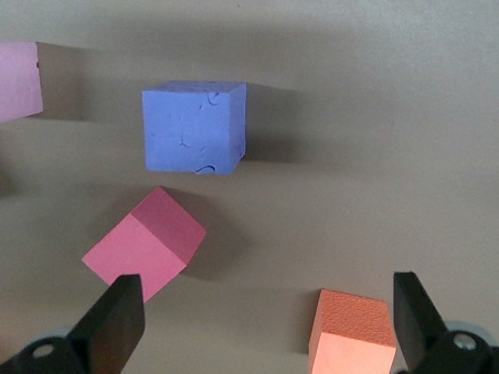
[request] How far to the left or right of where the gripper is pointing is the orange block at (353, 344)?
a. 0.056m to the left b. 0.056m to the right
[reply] b.
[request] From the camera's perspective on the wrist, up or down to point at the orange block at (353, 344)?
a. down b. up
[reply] a.
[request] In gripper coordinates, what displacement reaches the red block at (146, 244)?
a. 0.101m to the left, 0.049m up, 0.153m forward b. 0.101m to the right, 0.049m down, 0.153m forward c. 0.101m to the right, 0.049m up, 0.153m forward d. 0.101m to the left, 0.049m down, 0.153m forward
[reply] d.
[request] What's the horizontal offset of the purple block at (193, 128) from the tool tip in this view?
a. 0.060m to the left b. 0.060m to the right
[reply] a.
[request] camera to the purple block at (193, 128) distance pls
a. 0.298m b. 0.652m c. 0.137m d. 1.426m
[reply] a.
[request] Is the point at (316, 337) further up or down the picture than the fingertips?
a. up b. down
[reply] b.
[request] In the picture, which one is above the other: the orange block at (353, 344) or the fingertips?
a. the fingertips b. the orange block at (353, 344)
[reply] a.
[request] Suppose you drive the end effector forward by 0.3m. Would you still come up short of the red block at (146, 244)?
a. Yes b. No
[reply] b.
